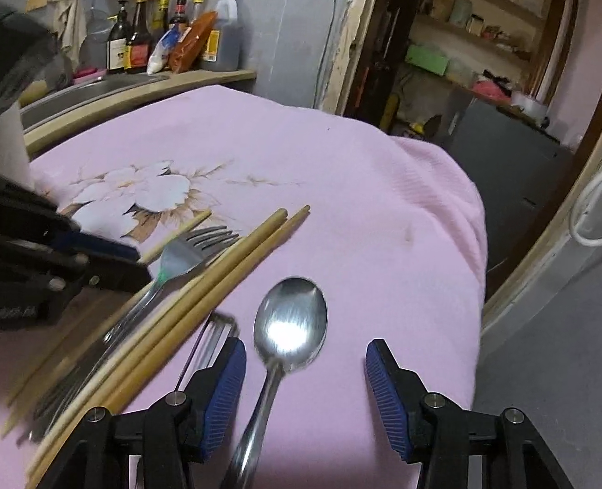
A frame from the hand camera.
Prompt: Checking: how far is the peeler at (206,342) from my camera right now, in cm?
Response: 12.3 centimetres

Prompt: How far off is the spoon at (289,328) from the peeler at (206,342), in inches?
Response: 1.6 inches

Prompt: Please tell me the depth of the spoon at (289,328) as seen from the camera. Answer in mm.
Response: 126 millimetres

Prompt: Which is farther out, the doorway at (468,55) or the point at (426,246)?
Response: The doorway at (468,55)

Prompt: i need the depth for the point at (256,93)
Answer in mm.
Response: 731 millimetres

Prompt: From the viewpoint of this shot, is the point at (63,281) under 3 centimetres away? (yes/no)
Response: No

